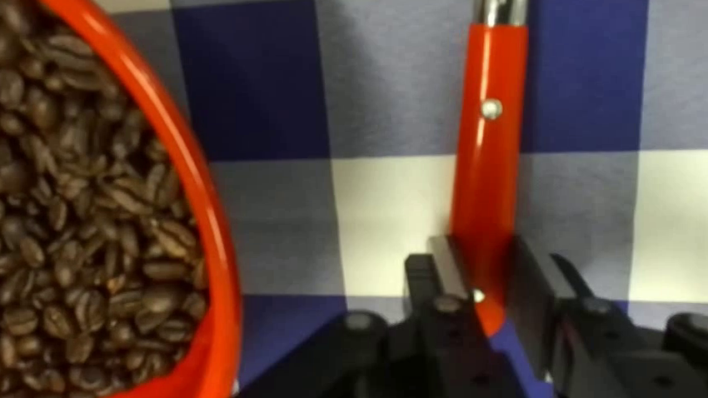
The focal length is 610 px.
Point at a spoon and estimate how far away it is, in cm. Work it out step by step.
Position in the image: (489, 151)
Endpoints: (461, 118), (521, 123)
Size in pixels = sqrt((521 - 461)^2 + (123 - 118)^2) = 60 px
Real size: about 1.5 cm
Distance = focal length * real size / size in pixels = 610 * 1.5 / 60 = 15.2 cm
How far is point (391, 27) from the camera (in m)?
0.159
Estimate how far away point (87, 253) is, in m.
0.183
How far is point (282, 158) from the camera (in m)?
0.176
